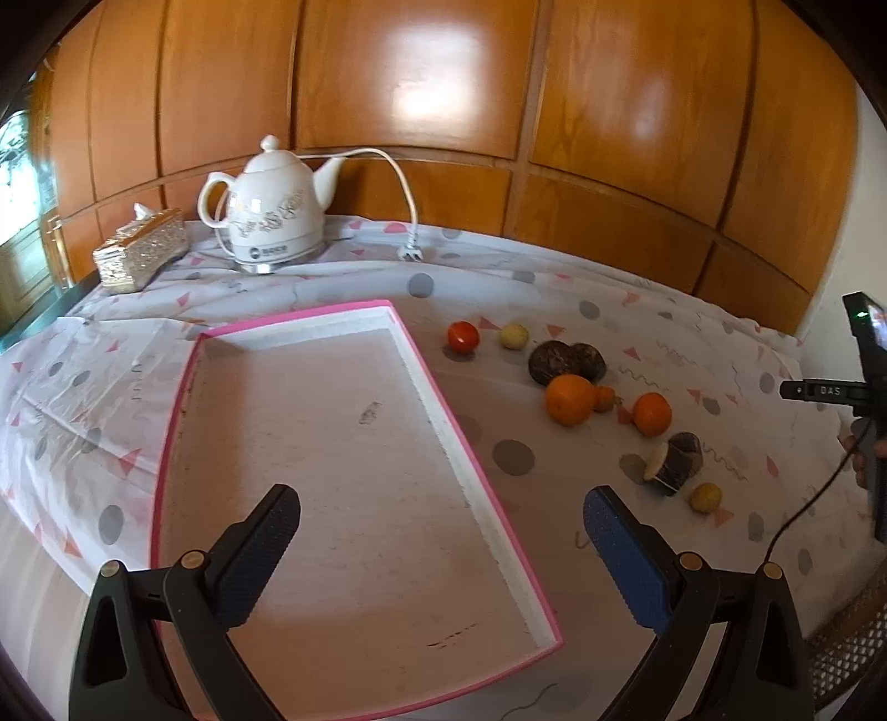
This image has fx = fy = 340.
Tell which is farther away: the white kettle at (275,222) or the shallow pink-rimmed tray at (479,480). The white kettle is the farther one.
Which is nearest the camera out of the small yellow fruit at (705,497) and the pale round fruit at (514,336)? The small yellow fruit is nearer.
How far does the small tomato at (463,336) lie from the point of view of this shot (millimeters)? It's about 296 mm away.
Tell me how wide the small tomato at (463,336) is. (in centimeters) Looks like 3.0 cm.
